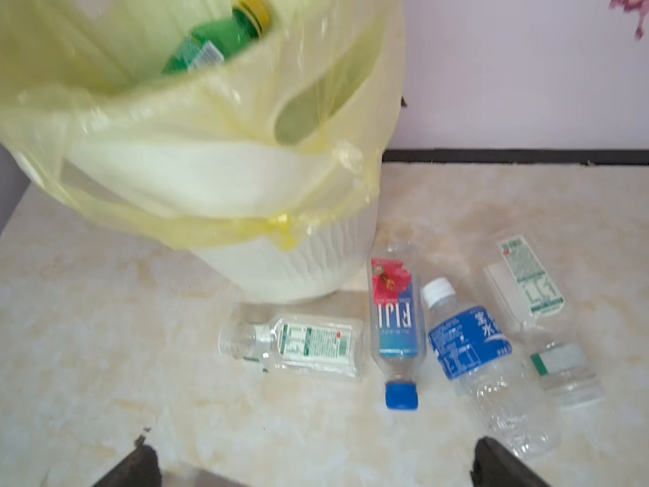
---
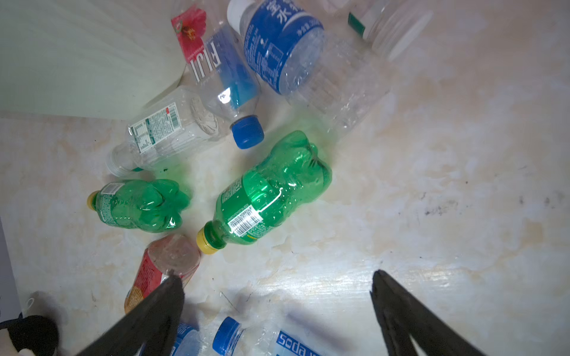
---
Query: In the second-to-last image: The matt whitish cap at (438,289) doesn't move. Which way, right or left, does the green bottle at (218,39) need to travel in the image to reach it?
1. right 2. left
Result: 1
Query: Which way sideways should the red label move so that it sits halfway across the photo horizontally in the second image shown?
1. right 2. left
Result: 1
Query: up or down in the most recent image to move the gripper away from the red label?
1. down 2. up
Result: 1
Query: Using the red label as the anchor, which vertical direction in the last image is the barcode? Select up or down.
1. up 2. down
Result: 2
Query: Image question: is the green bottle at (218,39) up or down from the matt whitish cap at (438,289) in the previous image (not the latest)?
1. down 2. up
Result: 2
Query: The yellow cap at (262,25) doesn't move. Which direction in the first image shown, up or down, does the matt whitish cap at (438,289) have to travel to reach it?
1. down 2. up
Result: 2
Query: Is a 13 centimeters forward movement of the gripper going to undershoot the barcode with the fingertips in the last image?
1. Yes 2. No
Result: 2
